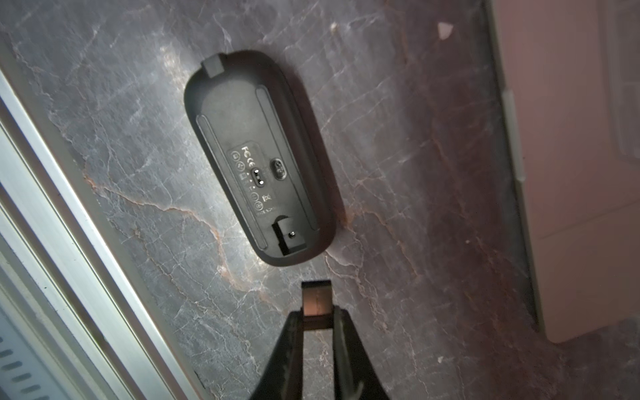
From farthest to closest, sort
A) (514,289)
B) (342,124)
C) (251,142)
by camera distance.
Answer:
(514,289), (342,124), (251,142)

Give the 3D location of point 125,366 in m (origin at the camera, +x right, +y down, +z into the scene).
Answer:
(-0.146, 0.122, 0.171)

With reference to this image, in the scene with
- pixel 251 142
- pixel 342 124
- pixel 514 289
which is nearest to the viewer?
pixel 251 142

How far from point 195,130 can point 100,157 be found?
0.077 meters

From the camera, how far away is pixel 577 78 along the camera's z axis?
0.129 m

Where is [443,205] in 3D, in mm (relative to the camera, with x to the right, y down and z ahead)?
(85, 6, 150)

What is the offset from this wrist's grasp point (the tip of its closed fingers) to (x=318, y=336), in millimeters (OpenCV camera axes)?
(1, 50, 76)

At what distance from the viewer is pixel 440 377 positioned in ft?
0.600

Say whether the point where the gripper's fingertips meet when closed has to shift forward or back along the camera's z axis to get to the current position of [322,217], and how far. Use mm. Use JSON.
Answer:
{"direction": "forward", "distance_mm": 29}

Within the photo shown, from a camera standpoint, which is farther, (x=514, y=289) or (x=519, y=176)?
(x=514, y=289)

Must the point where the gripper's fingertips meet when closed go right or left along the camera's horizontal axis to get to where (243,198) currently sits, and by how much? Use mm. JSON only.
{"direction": "left", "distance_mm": 40}

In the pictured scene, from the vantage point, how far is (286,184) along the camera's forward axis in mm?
118

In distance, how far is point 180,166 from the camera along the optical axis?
140 millimetres

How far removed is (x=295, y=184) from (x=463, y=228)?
12.1 cm

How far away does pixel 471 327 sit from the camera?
0.173 m

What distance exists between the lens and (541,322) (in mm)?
165

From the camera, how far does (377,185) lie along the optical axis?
0.146 m

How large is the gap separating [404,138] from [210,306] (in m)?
0.172

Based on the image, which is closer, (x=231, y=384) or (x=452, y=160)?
(x=452, y=160)

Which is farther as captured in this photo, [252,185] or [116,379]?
[116,379]

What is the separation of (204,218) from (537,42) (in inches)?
8.61

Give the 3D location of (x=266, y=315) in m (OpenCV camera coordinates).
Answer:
(-0.037, 0.083, 0.165)

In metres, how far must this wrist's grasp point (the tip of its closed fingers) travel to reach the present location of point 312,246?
0.041

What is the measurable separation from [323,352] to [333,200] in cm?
11.5

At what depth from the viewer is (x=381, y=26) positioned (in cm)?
12.6

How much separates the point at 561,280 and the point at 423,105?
0.151 meters

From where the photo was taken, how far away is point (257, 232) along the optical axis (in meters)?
0.127
